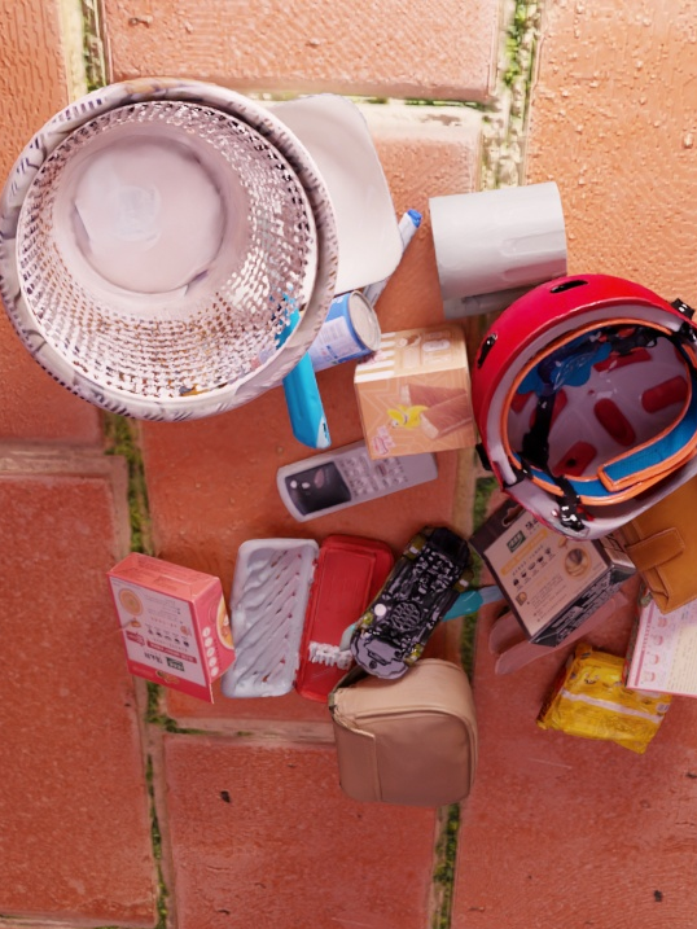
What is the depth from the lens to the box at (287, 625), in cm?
118.9
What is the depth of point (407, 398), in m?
0.99
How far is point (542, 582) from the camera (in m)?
1.08
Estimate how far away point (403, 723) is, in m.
1.16
